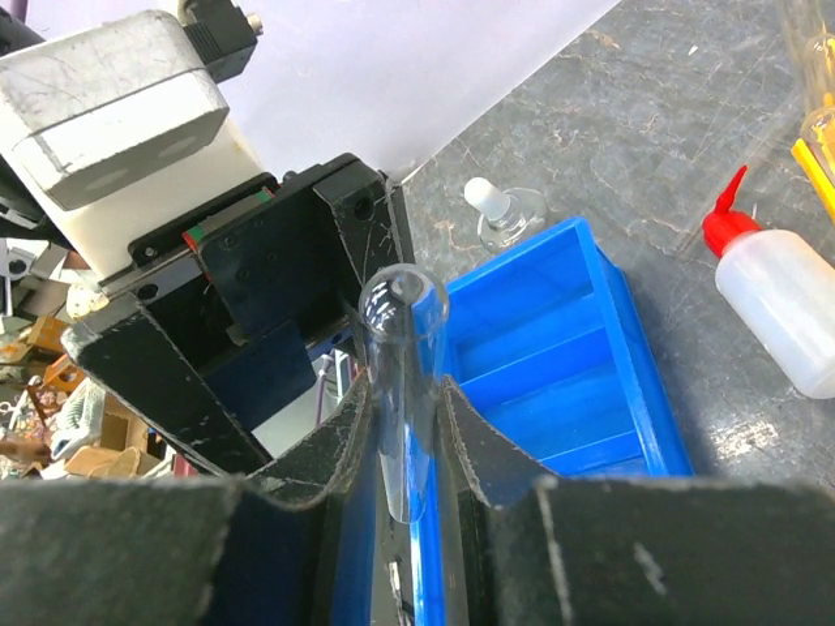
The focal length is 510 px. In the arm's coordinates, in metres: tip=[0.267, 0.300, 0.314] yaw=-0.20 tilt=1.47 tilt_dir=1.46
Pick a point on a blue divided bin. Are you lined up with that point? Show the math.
Blue divided bin: pixel (549, 355)
Spot straight below the gripper: (690, 527)
Gap right in the picture ≈ -0.058 m
Gap up in the picture ≈ 0.131 m
Picture right, in the arm's axes = (cos(yaw), sin(yaw)) = (cos(-0.20), sin(-0.20)) = (0.980, -0.199)
Picture up, in the arm's axes = (-sin(yaw), cos(yaw)) = (0.199, 0.980)
Move = gap right × picture right + gap up × picture up = -0.058 × (0.980, -0.199) + 0.131 × (0.199, 0.980) = (-0.031, 0.140) m
New position = tip + move = (0.267, 0.300) + (-0.031, 0.140) = (0.236, 0.440) m
Distance to move = √((-0.031)² + 0.140²) = 0.143 m
Lined up (within 0.02 m)? 0.143 ≥ 0.02, so no
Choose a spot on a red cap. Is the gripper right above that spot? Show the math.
Red cap: pixel (723, 224)
Spot straight below the gripper: (690, 527)
Gap right in the picture ≈ 0.088 m
Gap up in the picture ≈ 0.188 m
Picture right, in the arm's axes = (cos(yaw), sin(yaw)) = (cos(-0.20), sin(-0.20)) = (0.980, -0.199)
Picture up, in the arm's axes = (-sin(yaw), cos(yaw)) = (0.199, 0.980)
Move = gap right × picture right + gap up × picture up = 0.088 × (0.980, -0.199) + 0.188 × (0.199, 0.980) = (0.124, 0.167) m
New position = tip + move = (0.267, 0.300) + (0.124, 0.167) = (0.391, 0.467) m
Distance to move = √(0.124² + 0.167²) = 0.208 m
Lined up (within 0.02 m)? 0.208 ≥ 0.02, so no
